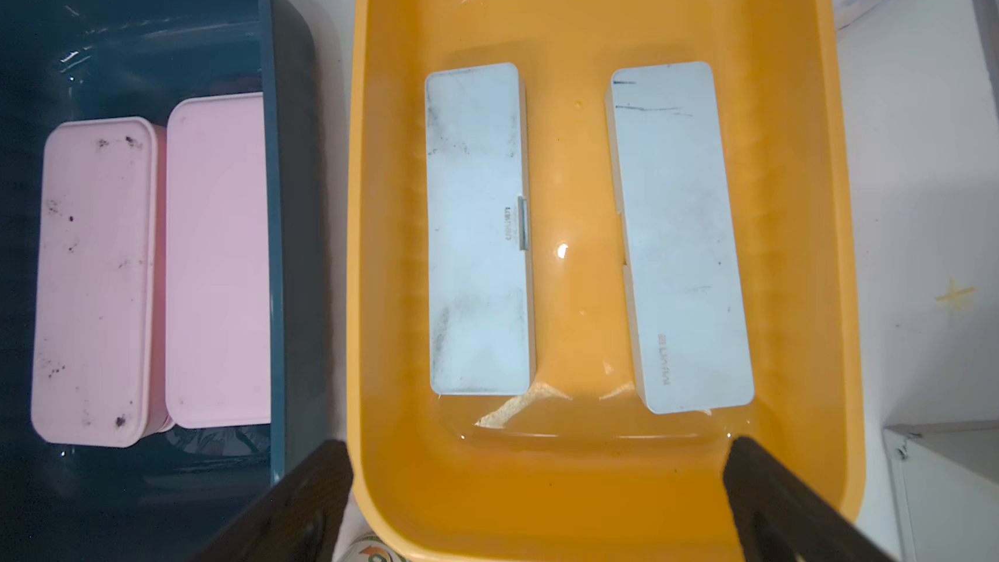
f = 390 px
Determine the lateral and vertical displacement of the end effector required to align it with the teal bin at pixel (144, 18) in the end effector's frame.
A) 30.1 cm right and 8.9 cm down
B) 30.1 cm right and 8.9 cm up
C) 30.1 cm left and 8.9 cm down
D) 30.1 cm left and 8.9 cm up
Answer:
D
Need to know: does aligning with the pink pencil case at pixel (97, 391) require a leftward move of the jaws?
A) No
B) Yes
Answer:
B
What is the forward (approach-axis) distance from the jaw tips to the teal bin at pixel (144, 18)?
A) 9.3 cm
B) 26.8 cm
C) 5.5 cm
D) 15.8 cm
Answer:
B
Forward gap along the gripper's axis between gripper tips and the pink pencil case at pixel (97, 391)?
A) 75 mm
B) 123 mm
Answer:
B
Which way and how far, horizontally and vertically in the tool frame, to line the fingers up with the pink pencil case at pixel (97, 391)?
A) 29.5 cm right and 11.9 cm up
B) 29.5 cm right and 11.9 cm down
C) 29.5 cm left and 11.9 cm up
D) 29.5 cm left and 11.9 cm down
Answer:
D
